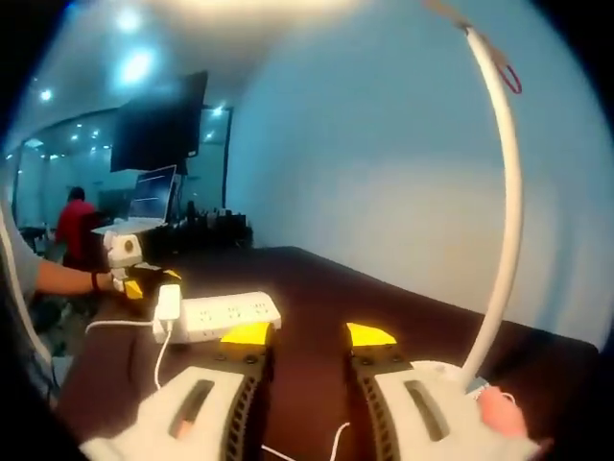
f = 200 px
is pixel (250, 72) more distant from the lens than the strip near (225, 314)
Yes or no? Yes.
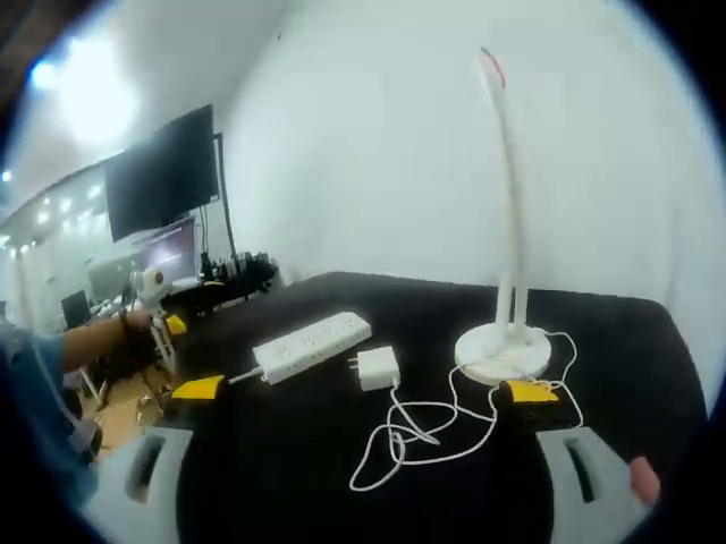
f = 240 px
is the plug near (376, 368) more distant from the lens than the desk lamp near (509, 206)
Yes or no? Yes.
